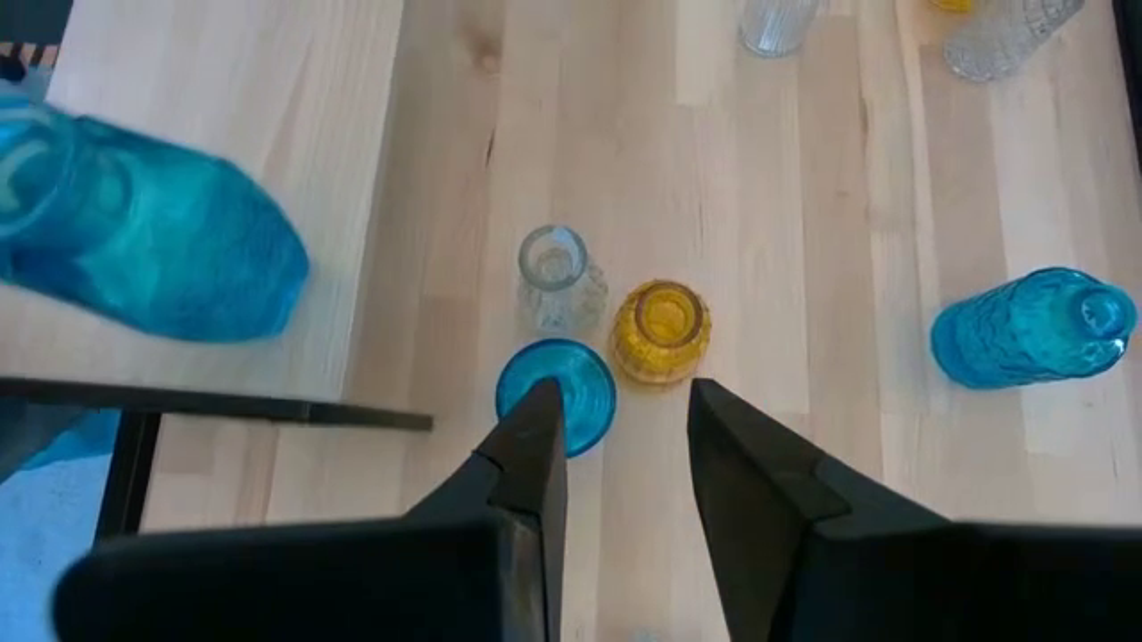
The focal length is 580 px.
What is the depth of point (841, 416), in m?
0.40
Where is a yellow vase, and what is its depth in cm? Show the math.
Position in the image: (661, 336)
Endpoints: (615, 318), (705, 348)
Size in pixels = √((705 − 615)² + (348 − 318)²) = 95 px
Physical size ≈ 5.3 cm
Distance from the camera = focal length × physical size ÷ size in pixels = 580 × 5.3 ÷ 95 = 32.4 cm
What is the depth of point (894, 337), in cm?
40.8
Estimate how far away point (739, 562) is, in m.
0.08
